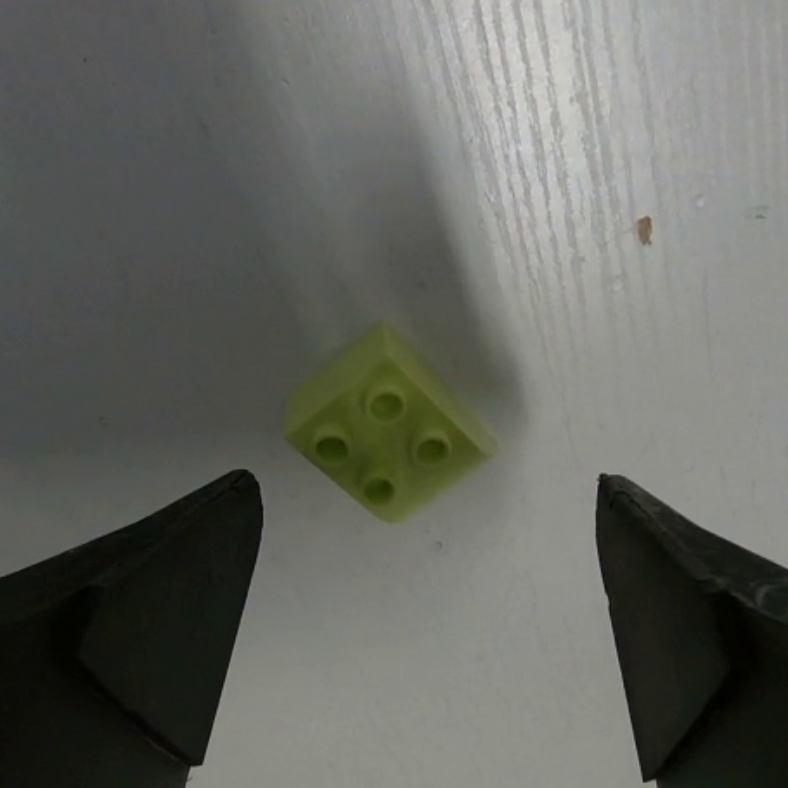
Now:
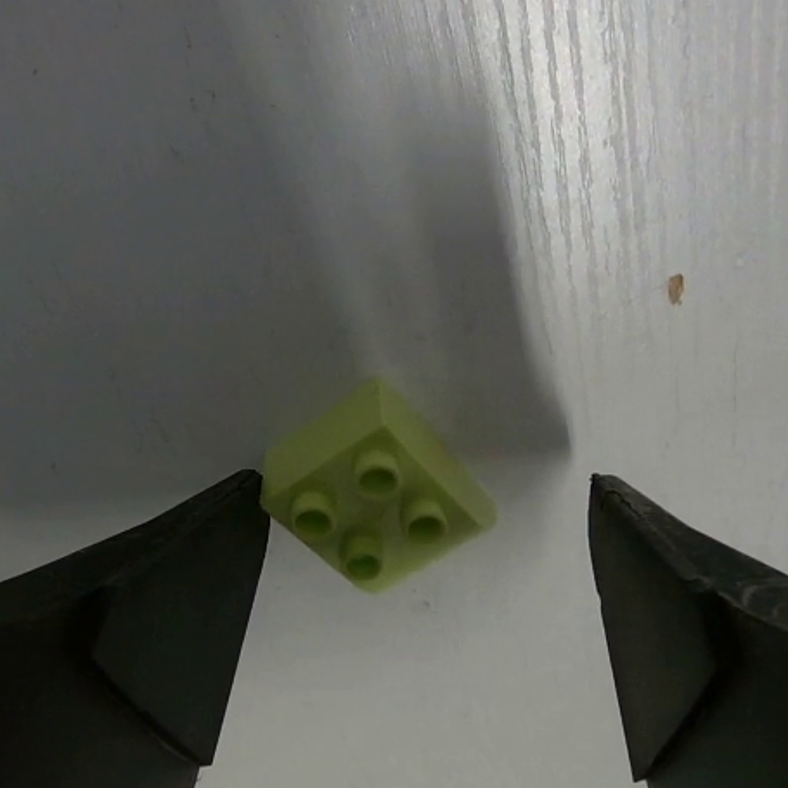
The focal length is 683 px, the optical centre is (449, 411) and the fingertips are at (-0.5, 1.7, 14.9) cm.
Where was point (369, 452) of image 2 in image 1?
[377, 383]
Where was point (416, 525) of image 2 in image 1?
[423, 447]
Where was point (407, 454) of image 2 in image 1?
[411, 383]
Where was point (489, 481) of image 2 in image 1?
[487, 418]
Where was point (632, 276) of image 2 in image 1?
[605, 219]
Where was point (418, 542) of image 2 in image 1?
[427, 464]
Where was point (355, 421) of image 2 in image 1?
[364, 357]
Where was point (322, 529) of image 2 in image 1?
[340, 455]
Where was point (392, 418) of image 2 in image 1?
[395, 351]
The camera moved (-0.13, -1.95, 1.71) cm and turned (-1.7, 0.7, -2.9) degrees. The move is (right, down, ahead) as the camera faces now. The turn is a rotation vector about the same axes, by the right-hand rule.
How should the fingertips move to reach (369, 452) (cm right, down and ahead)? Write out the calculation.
In image 1: (377, 383)
Lens distortion: small
Corrected for the turn = (377, 383) rotated by (1.7, -0.7, 2.9) degrees = (370, 359)
Shift in y = 359 - 452 = -93 px
Pixels from centre = 359 - 411 = -52 px
Depth = (focal length · move down - pixels from centre · move ahead) / shift = (683 · (-1.95) - (-52) · 1.71) / (-93) = (-1331.85 - (-88.92)) / (-93) = -1242.93 / (-93) = 13.4 cm
Right of the camera = (x - centre x) · depth / focal length = (369 - 449) · 13.4 / 683 = -1.6 cm
Down from the camera = (y - centre y) · depth / focal length = (452 - 411) · 13.4 / 683 = 0.8 cm
From the fingertips = (right, down, depth) - fingertips = (-1.6, 0.8, 13.4) - (-0.5, 1.7, 14.9) = (-1.1, -0.9, -1.5) cm
Between the fingers? no
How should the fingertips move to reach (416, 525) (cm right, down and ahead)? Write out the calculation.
In image 1: (423, 447)
Lens distortion: small
Corrected for the turn = (423, 447) rotated by (1.7, -0.7, 2.9) degrees = (413, 425)
Shift in y = 425 - 525 = -100 px
Pixels from centre = 425 - 411 = 14 px
Depth = (focal length · move down - pixels from centre · move ahead) / shift = (683 · (-1.95) - 14 · 1.71) / (-100) = (-1331.85 - 23.94) / (-100) = -1355.79 / (-100) = 13.6 cm
Right of the camera = (x - centre x) · depth / focal length = (416 - 449) · 13.6 / 683 = -0.7 cm
Down from the camera = (y - centre y) · depth / focal length = (525 - 411) · 13.6 / 683 = 2.3 cm
From the fingertips = (right, down, depth) - fingertips = (-0.7, 2.3, 13.6) - (-0.5, 1.7, 14.9) = (-0.2, 0.6, -1.3) cm
Between the fingers? yes
